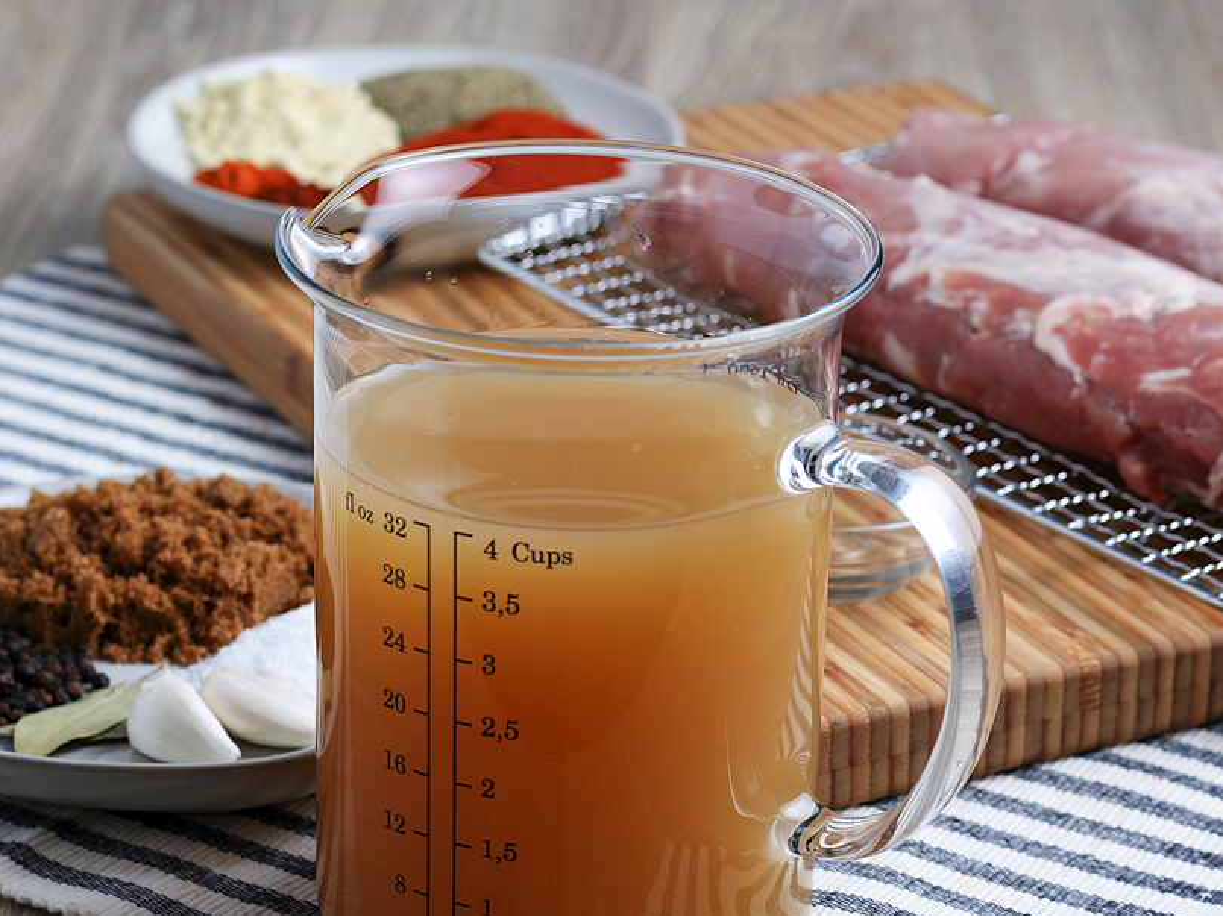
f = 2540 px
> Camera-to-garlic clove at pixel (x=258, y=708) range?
595 mm
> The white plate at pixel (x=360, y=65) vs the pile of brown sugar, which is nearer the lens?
the pile of brown sugar
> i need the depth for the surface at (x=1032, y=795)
634 mm
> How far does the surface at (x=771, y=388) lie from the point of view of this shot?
508 mm
